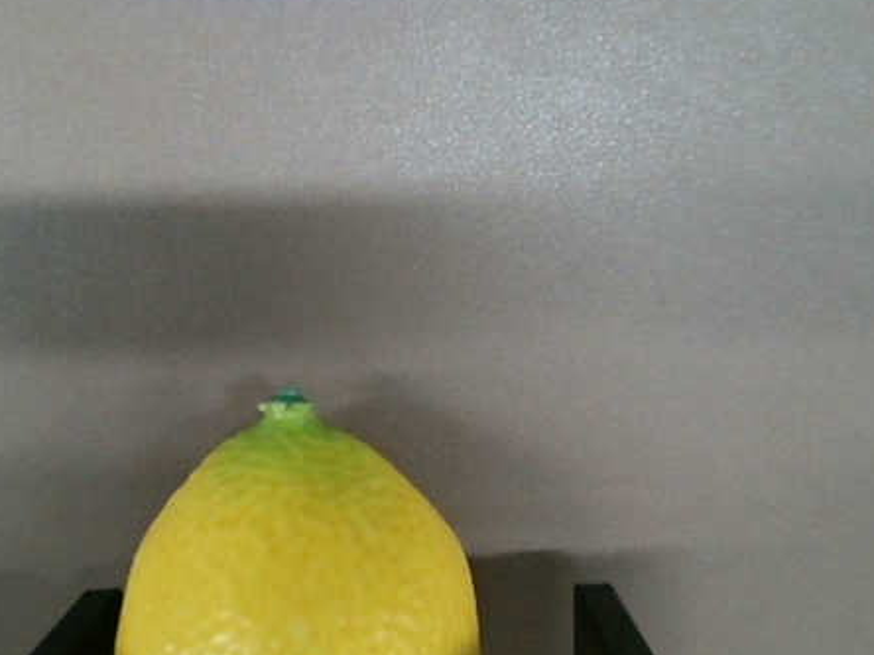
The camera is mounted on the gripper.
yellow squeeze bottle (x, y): No yellow squeeze bottle visible
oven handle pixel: Not found
